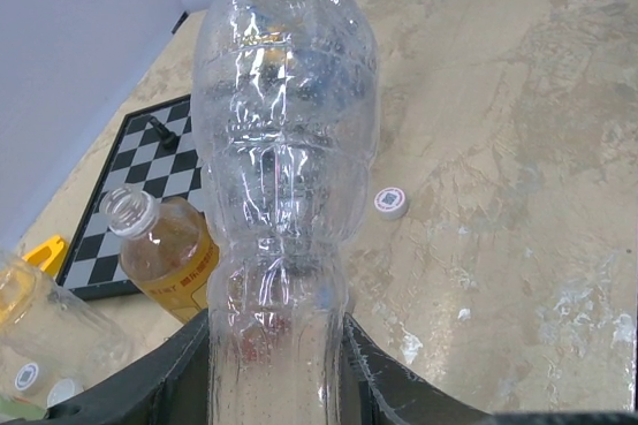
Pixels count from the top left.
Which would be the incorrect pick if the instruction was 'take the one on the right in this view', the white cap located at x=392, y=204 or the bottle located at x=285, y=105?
the bottle
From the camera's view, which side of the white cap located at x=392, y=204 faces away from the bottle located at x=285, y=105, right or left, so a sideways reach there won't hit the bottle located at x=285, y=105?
right
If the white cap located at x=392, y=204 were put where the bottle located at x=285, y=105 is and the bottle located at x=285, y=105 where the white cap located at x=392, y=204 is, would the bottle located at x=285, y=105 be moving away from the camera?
yes
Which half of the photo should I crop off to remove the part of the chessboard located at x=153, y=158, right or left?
left
